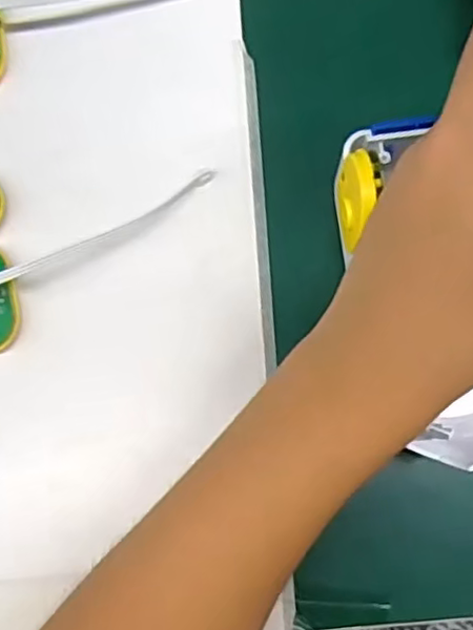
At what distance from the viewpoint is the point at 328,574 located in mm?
306

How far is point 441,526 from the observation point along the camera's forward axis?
0.313 meters

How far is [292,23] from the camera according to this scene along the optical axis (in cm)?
35.2

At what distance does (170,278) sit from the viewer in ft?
1.091

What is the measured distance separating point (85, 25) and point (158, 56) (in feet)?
0.133

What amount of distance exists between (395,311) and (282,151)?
0.492 feet

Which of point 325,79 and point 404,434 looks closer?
point 404,434

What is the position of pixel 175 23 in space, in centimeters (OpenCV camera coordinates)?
(-3.1, -14.8, 35.7)

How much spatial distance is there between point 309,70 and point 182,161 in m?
0.079

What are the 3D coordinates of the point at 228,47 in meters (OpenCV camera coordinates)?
(-0.004, -0.134, 0.351)

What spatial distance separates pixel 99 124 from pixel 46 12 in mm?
63

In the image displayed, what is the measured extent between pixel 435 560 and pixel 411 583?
0.017 metres

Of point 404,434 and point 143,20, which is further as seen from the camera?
point 143,20

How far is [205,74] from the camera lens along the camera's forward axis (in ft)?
1.150

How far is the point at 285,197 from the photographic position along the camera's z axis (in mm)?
338

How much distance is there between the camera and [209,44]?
35.3 centimetres

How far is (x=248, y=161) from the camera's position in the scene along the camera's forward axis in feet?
1.118

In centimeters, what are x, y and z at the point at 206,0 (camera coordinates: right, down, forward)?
(-1.5, -15.9, 35.6)

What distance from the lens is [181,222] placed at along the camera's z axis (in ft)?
1.108

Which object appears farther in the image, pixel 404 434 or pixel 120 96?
pixel 120 96

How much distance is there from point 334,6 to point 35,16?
0.152 meters
